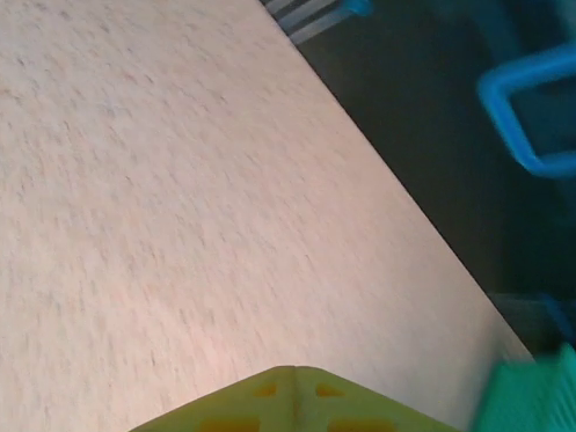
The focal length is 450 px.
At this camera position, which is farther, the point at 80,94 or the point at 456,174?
the point at 456,174

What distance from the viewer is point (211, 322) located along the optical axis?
36.8 centimetres

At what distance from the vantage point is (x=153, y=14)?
35.4 cm

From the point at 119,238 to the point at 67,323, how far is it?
0.067m

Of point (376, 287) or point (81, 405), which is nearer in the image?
point (81, 405)

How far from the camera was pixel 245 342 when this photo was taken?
1.274 ft

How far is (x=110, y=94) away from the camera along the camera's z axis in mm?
327

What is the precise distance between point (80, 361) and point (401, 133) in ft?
1.231

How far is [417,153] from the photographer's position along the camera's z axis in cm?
50.6

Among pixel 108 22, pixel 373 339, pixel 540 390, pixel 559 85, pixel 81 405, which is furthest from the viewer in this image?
pixel 540 390

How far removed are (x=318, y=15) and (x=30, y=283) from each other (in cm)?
32.3

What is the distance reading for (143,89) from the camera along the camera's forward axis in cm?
34.3

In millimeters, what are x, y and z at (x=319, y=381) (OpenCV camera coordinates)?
(6, 30, 82)

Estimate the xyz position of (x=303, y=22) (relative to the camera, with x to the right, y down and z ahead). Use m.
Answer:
(0.014, -0.182, 0.427)

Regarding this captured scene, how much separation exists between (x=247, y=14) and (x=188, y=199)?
0.186 metres

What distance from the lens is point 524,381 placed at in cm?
63.1

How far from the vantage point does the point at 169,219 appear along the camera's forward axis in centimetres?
35.1

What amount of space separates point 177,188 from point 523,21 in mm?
295

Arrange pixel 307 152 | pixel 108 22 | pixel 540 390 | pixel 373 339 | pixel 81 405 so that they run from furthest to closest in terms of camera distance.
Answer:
pixel 540 390 → pixel 373 339 → pixel 307 152 → pixel 108 22 → pixel 81 405

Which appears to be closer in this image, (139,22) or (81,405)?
(81,405)

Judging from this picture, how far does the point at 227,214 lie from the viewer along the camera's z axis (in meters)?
0.386

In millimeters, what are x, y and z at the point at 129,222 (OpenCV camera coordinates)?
(-116, 5, 329)

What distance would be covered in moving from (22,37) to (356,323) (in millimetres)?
390
